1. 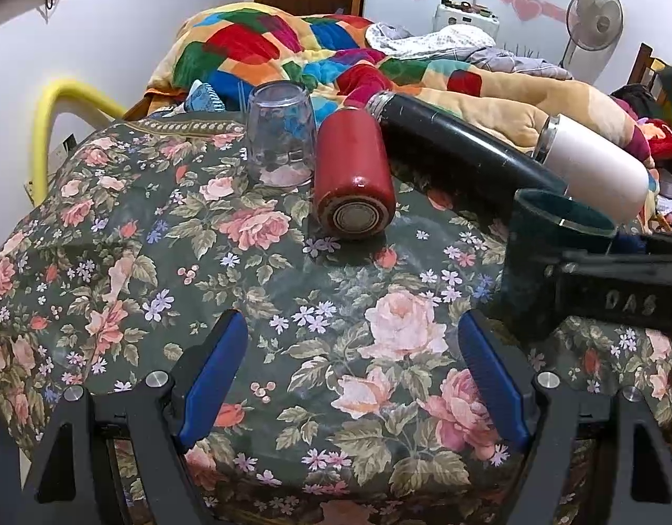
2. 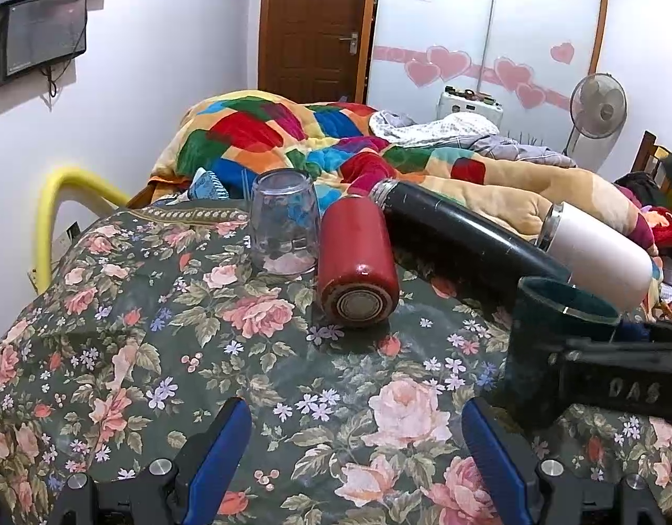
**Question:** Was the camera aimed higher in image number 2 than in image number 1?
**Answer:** yes

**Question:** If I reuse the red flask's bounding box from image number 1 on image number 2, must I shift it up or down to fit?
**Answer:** down

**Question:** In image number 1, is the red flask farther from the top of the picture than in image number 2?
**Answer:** no

